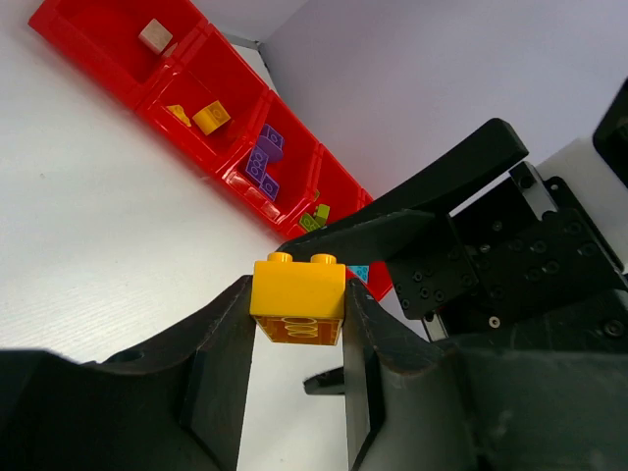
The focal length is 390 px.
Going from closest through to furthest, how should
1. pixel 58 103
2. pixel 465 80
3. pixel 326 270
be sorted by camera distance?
pixel 326 270 → pixel 58 103 → pixel 465 80

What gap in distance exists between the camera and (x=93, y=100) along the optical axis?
42.7cm

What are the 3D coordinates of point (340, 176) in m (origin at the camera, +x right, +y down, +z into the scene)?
(0.054, -0.115, 0.677)

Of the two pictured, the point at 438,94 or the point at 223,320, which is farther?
the point at 438,94

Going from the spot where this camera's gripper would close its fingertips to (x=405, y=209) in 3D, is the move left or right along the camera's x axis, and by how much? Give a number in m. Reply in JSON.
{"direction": "right", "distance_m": 0.049}

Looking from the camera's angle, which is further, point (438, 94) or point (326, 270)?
point (438, 94)

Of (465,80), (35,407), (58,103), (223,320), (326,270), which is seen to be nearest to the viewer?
(35,407)

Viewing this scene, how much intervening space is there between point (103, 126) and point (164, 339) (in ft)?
1.383

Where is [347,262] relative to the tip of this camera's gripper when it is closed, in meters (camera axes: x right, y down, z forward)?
(0.025, -0.006, 0.054)

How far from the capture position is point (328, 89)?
755 mm

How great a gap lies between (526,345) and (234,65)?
0.533 m

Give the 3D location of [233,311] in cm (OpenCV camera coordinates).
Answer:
(-2.2, 2.0, 10.7)

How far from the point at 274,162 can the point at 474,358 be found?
1.992 feet

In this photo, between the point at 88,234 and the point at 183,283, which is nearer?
the point at 88,234

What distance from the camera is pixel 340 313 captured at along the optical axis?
126 millimetres

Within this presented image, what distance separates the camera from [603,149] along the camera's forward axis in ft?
0.497

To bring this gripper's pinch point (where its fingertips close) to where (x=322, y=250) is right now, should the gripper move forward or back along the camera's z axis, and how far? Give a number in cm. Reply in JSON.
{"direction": "forward", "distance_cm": 3.0}

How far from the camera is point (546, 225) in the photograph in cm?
16.2

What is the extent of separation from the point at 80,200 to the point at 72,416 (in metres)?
0.394

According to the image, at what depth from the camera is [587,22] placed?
1.785ft

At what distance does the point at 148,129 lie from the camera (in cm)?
47.4

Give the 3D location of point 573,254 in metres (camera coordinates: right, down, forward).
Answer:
(0.107, 0.005, 0.154)

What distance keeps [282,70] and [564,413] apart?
2.789ft

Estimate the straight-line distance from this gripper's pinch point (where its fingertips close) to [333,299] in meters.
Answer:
0.026

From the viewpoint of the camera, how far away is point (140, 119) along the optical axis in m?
0.470

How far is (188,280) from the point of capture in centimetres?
44.1

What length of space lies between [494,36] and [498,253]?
1.888 ft
